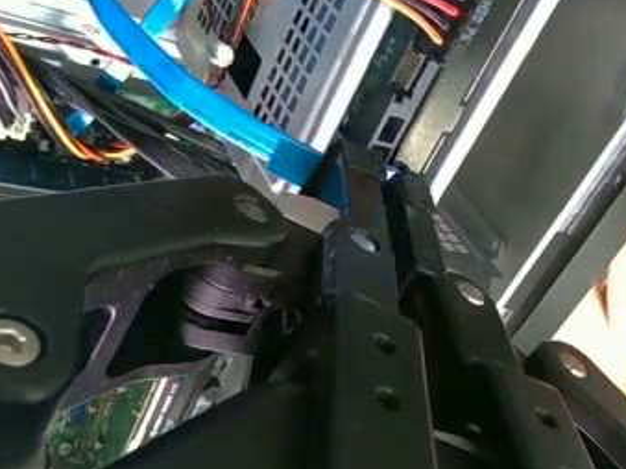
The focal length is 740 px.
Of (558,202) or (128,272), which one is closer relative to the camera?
(128,272)

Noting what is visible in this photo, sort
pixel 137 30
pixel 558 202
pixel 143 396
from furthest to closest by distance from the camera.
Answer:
pixel 143 396 > pixel 558 202 > pixel 137 30

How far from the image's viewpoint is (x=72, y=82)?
25.0 cm

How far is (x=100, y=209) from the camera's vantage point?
93mm

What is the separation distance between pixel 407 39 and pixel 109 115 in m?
0.119

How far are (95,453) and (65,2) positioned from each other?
221mm

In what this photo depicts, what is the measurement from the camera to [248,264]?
0.358ft

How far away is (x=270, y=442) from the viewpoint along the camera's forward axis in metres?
0.078

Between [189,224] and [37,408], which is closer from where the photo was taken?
[37,408]

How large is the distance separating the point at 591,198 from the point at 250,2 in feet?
0.411

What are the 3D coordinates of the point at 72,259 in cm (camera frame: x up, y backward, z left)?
(-0.3, -8.3, 2.7)

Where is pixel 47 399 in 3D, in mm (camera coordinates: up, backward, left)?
(-15, -67, 24)

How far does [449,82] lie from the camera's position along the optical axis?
0.192m

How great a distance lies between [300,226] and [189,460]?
0.176ft

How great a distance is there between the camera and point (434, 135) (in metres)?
0.202

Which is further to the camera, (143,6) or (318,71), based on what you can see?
(143,6)

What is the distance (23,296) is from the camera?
75 mm

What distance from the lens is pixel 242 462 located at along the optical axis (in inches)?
2.91

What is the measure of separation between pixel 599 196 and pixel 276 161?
0.374 ft

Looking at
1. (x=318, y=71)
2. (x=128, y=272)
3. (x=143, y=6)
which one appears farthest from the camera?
(x=143, y=6)

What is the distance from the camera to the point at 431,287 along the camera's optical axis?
12.4 cm

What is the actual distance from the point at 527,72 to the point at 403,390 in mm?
209

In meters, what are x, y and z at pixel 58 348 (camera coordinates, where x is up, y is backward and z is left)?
(-0.011, -0.071, 0.025)
